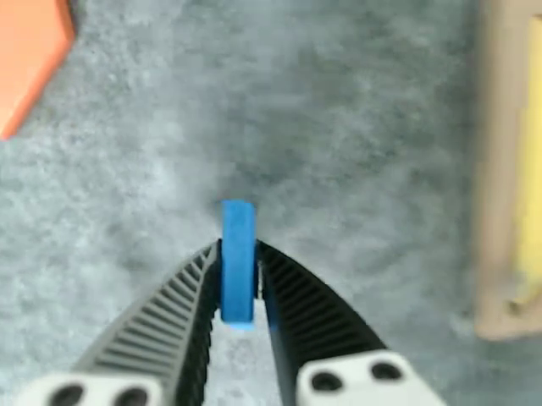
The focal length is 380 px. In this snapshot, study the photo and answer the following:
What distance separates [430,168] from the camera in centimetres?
13.8

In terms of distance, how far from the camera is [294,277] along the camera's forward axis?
0.355 feet

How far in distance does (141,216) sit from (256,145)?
0.168 feet

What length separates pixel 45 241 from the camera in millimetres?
150

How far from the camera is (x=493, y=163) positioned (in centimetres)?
12.7

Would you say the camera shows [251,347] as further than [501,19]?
Yes

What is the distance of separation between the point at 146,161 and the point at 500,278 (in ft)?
0.44

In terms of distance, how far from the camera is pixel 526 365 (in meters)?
0.17

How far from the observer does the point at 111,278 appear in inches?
6.12

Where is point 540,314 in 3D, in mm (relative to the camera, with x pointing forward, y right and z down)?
(144, 104, 43)

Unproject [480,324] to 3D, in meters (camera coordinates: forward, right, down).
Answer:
(0.150, 0.084, 0.048)

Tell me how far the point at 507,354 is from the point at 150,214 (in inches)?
6.33

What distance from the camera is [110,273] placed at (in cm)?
15.5

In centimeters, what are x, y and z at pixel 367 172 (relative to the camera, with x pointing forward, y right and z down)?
(13.9, 3.7, -1.0)

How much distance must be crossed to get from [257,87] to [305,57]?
0.72 inches

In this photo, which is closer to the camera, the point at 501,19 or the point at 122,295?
the point at 501,19

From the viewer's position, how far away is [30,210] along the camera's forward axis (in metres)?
0.14

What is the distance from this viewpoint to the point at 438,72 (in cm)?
12.8

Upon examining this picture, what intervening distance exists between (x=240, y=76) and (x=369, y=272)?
90 millimetres
